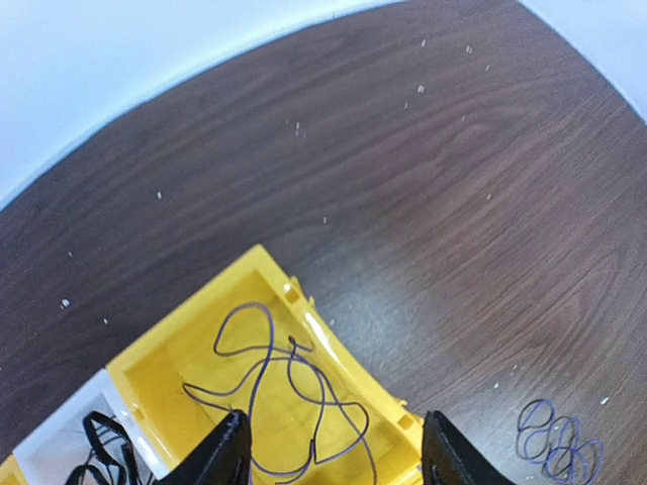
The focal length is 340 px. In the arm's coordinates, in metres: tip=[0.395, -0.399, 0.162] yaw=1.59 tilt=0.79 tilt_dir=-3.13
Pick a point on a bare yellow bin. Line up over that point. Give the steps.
Bare yellow bin: at (174, 354)
Spot straight below the gripper: (334, 398)
Gap right in the picture ≈ -0.101 m
Gap up in the picture ≈ 0.025 m
Picture right, in the arm's axes = (cos(yaw), sin(yaw)) = (cos(1.59), sin(1.59)) = (-0.019, 1.000)
Picture up, in the arm's axes = (-sin(yaw), cos(yaw)) = (-1.000, -0.019)
Move = gap right × picture right + gap up × picture up = -0.101 × (-0.019, 1.000) + 0.025 × (-1.000, -0.019) = (-0.023, -0.101) m
Target = tip + move = (0.395, -0.399) + (-0.023, -0.101) = (0.372, -0.500) m
Length of the move = √((-0.023)² + (-0.101)²) = 0.104 m
Lined up to begin with (within 0.02 m)? 0.104 ≥ 0.02, so no
